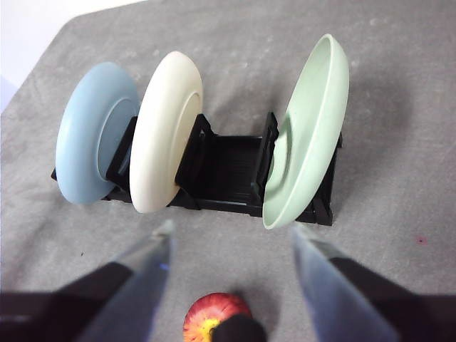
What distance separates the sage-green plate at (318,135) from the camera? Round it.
24 cm

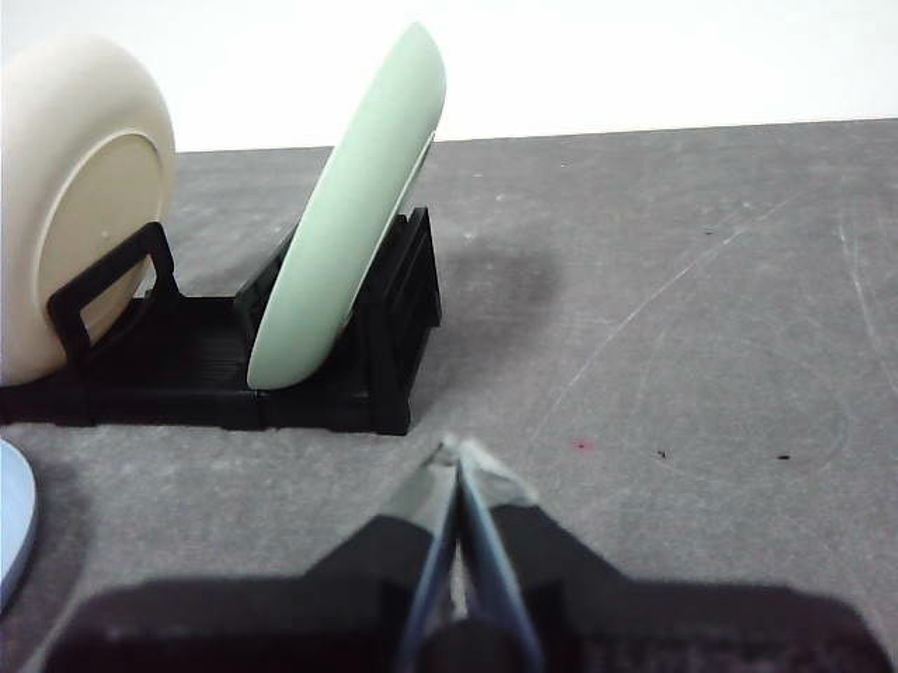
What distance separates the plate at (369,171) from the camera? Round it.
24 cm

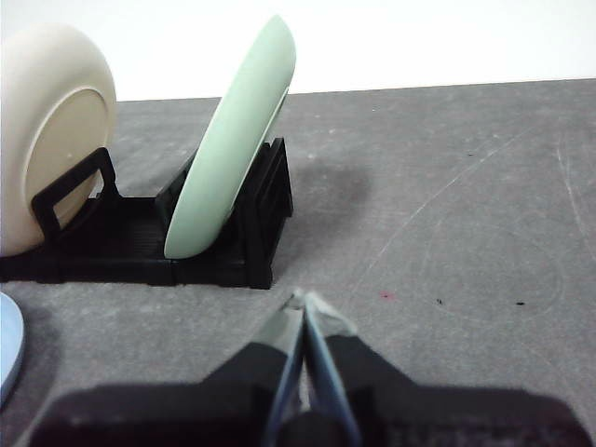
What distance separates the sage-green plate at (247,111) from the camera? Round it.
24 cm

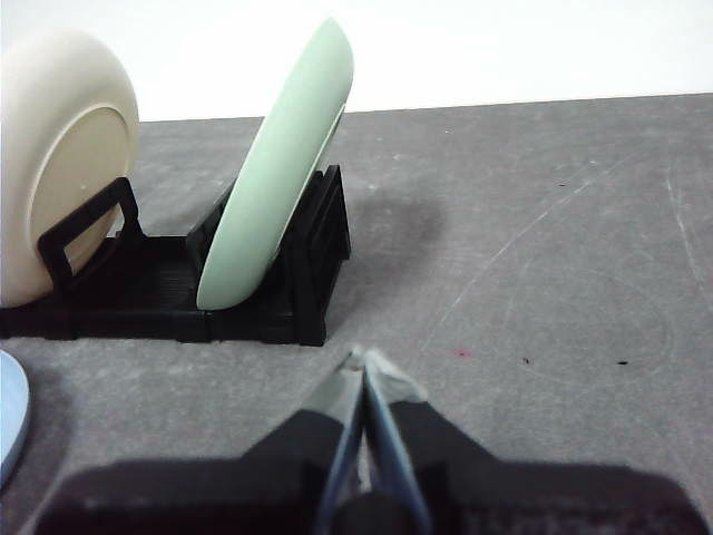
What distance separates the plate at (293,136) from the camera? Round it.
24 cm

